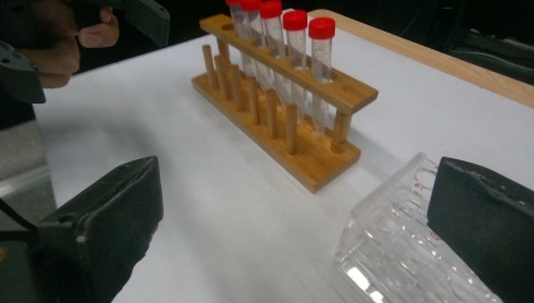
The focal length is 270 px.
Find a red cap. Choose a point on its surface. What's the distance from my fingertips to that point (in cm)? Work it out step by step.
Where the fingertips would meet: pixel (288, 167), depth ≈ 11.2 cm
Red cap: pixel (321, 24), depth ≈ 21.1 cm
Forward = object depth − fingertip depth = 21.1 − 11.2 = 9.9 cm
Right of the fingertips ≈ 3.4 cm
Down from the fingertips ≈ -10.4 cm
Total distance = √(forward² + right² + down²) = √(9.9² + 3.4² + (-10.4)²) = 14.8 cm
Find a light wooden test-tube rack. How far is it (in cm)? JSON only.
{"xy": [314, 155], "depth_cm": 27.4}
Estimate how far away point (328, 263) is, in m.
0.21
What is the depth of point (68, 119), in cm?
35.3
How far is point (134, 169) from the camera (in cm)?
7.6
